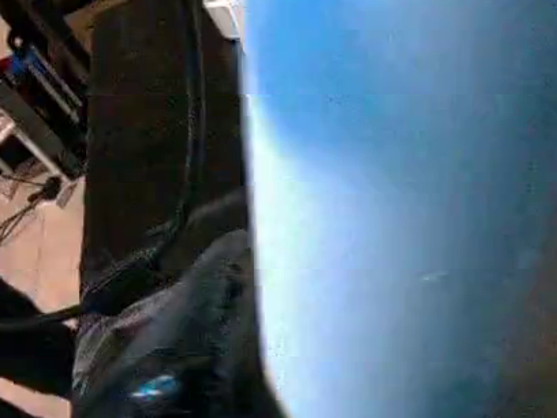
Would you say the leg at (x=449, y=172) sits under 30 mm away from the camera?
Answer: no
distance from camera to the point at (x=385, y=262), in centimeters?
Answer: 5.2 cm from the camera.
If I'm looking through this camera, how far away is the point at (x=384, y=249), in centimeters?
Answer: That's 5.1 cm.
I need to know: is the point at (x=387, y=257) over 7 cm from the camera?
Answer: no
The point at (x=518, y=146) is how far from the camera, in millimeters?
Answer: Its depth is about 43 mm.
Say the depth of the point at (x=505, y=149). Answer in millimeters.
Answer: Looks like 43 mm.
